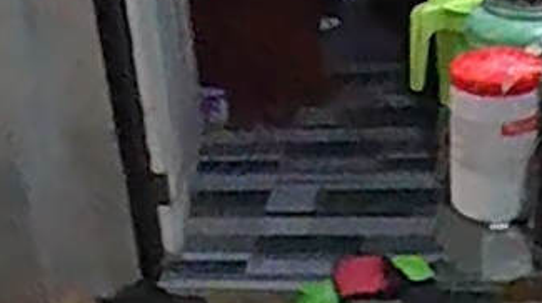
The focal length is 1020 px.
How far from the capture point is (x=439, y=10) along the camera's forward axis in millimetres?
1452

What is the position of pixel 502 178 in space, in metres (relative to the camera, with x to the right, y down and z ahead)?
(0.257, 0.031, 1.151)

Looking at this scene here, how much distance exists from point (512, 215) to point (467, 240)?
0.060 m

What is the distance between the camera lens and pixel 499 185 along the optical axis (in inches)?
45.40

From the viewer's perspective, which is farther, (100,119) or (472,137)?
(100,119)

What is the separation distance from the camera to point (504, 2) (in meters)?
1.245

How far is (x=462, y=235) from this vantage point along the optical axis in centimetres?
116.2

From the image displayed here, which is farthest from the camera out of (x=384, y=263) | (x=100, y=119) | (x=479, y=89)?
(x=100, y=119)

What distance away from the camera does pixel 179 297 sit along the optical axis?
294.2 cm

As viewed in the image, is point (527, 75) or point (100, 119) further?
point (100, 119)

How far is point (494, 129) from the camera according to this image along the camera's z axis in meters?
1.135

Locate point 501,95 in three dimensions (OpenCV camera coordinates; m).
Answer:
(0.248, -0.060, 1.123)

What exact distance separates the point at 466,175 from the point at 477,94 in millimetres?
103

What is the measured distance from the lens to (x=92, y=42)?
288.3cm

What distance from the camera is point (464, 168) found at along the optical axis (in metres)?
1.161

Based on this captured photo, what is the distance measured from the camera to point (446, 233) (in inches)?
46.56

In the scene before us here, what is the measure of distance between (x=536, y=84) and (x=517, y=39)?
13.4cm

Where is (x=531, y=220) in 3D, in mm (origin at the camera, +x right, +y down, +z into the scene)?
(290, 78, 1157)

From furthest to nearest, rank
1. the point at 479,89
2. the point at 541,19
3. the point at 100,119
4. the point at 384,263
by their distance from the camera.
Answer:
the point at 100,119 > the point at 384,263 > the point at 541,19 > the point at 479,89

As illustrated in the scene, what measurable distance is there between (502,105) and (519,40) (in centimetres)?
14.6

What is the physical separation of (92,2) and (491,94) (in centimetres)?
199.8

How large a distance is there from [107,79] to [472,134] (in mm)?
1919

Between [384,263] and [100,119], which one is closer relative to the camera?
[384,263]
